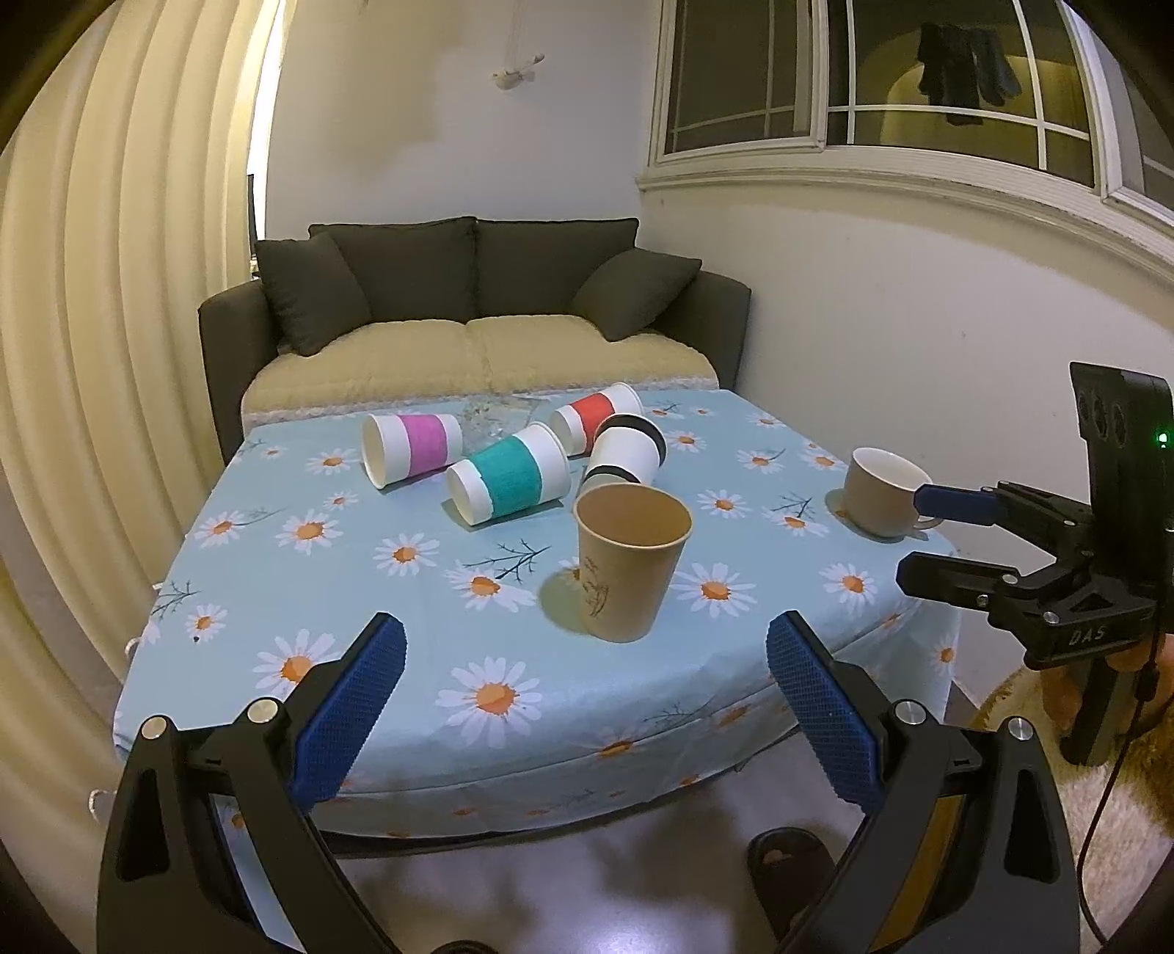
Input: Can u tell how long the brown paper cup @ (633, 528) is
Output: 3.9in
Input: i need the depth for the teal-banded cup @ (523, 472)
Output: 14.7in
Input: Does the light blue daisy cloth @ (515, 720) or the brown paper cup @ (633, 528) sit farther from the camera?
Output: the brown paper cup
